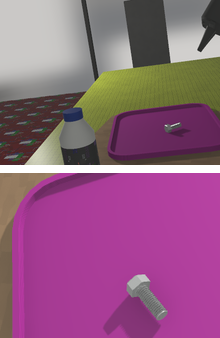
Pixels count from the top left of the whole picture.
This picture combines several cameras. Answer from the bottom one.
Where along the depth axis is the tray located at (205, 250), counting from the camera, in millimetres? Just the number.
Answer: 348
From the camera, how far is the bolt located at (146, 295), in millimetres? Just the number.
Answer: 342
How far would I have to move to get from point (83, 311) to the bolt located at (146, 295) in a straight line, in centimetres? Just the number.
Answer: 5.7
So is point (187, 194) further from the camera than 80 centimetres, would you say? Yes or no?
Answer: No.
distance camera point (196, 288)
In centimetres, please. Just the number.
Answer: 34.0
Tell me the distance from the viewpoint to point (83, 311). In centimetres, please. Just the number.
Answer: 37.3
